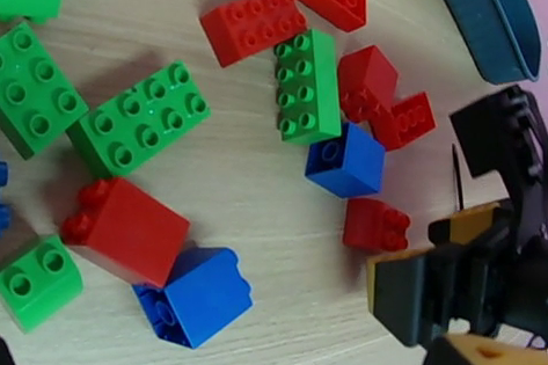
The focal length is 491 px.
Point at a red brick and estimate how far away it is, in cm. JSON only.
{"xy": [124, 228], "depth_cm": 18.8}
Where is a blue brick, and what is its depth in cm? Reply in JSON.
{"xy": [198, 293], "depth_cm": 20.1}
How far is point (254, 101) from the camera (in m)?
0.285
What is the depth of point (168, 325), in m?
0.208
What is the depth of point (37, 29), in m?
0.215
